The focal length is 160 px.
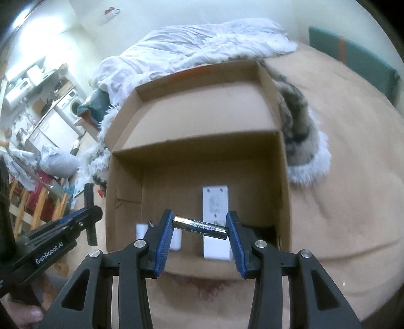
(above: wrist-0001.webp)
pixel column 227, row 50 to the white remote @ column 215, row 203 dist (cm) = 92
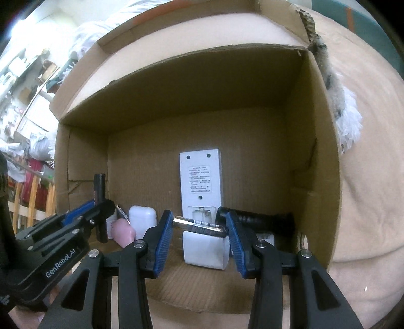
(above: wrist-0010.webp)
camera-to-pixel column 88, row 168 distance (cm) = 19
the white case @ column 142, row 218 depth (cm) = 19
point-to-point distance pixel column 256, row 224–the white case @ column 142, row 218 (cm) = 14
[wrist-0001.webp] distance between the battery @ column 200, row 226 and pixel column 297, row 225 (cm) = 21
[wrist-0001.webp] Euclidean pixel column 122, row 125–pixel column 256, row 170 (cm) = 28
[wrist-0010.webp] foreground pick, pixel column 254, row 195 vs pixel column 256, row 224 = pixel column 256, row 224
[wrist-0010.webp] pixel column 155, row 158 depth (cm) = 20
